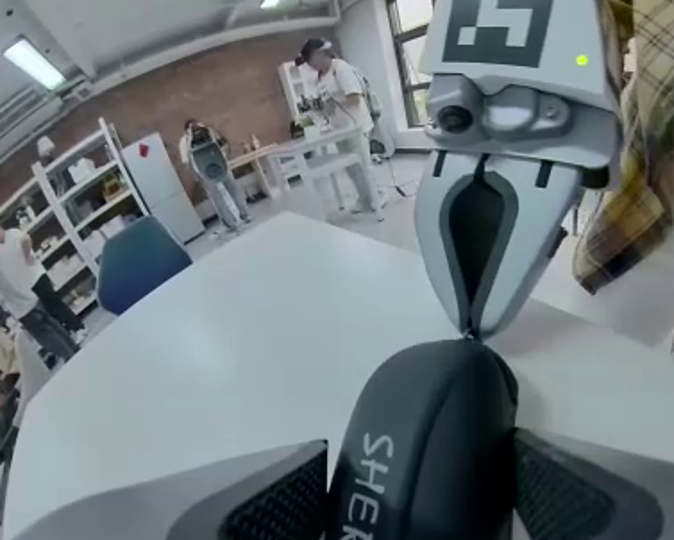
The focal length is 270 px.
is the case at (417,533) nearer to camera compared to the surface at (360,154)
Yes.

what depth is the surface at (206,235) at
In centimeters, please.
Around 383.0 cm.

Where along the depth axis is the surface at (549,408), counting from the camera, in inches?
Roughly 4.0 in.

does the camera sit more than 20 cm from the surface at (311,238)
Yes.

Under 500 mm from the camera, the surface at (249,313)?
Yes.

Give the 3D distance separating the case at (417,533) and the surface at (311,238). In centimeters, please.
Estimated: 35.5 cm.

